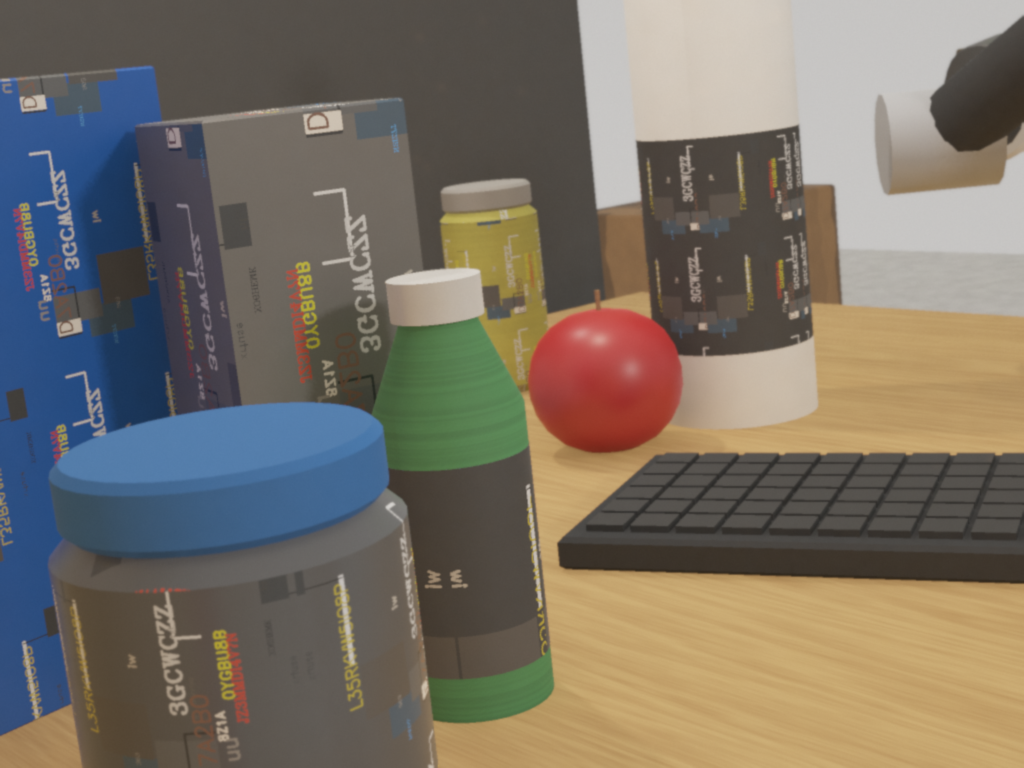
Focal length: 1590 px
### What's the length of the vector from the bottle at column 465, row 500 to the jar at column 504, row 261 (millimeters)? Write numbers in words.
Four hundred ninety-five millimetres

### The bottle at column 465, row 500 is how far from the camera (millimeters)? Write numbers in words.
Four hundred ninety millimetres

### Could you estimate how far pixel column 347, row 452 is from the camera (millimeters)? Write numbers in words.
Three hundred twelve millimetres

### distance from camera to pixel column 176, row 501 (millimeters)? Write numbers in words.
Two hundred ninety-six millimetres

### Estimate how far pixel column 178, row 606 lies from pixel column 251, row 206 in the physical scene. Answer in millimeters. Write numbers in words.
Two hundred thirty-six millimetres

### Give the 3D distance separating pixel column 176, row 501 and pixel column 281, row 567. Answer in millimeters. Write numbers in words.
Twenty-three millimetres

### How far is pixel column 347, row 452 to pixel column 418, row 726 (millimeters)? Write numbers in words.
Sixty-two millimetres

